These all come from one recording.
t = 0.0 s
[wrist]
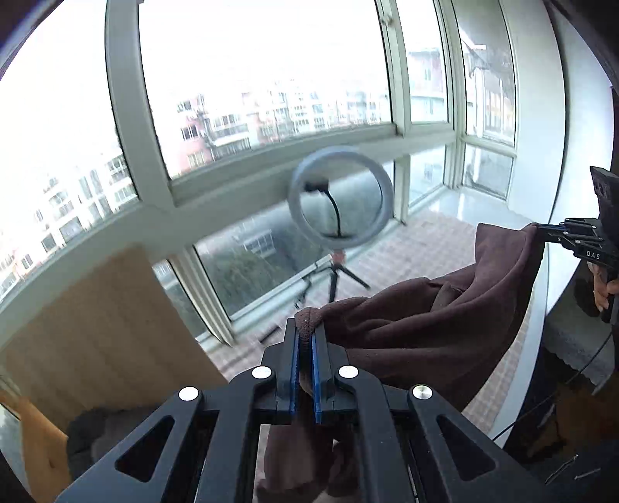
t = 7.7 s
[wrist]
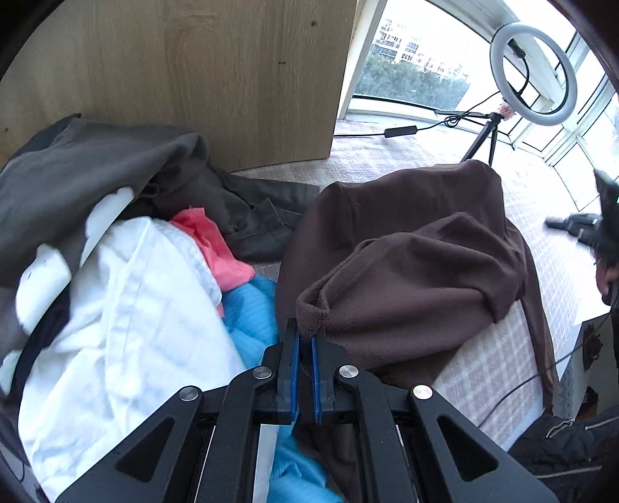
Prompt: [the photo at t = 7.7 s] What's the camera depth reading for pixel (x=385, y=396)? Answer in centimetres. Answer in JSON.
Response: {"value_cm": 6.4}

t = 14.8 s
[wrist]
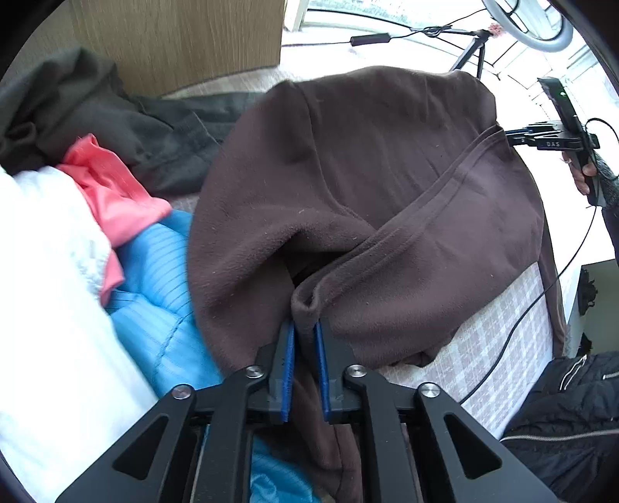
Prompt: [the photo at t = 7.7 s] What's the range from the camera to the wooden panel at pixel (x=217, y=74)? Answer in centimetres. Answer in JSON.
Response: {"value_cm": 20.7}

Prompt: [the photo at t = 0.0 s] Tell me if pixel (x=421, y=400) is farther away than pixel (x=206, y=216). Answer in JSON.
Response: {"value": false}

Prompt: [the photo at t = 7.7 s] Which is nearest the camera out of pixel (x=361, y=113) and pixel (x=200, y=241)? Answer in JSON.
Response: {"value": "pixel (x=200, y=241)"}

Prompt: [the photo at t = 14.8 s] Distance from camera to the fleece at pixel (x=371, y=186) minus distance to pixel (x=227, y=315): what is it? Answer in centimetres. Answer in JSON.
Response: {"value_cm": 6.8}

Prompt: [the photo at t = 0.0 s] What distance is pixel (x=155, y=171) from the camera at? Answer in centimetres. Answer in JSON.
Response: {"value_cm": 41.8}

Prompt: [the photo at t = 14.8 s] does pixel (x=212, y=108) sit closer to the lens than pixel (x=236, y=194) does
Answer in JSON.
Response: {"value": false}

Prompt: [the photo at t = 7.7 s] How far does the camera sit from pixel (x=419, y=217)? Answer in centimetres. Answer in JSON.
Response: {"value_cm": 28.0}

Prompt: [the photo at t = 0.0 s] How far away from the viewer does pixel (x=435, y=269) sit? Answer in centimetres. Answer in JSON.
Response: {"value_cm": 82.8}

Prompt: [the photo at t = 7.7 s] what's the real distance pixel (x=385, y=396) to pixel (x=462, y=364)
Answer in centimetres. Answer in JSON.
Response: {"value_cm": 31.8}

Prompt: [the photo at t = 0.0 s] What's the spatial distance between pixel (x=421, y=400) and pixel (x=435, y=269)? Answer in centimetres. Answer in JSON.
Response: {"value_cm": 90.1}

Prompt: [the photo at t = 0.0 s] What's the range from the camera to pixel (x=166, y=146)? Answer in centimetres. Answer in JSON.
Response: {"value_cm": 41.8}

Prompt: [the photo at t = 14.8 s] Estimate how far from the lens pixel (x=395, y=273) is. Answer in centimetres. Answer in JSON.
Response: {"value_cm": 13.8}

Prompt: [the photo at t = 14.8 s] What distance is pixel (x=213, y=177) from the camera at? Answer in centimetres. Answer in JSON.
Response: {"value_cm": 12.6}

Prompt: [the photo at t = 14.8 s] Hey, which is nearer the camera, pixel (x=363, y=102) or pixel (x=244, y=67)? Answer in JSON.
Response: {"value": "pixel (x=363, y=102)"}

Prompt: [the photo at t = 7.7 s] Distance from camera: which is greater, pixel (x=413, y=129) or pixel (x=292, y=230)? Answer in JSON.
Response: {"value": "pixel (x=413, y=129)"}

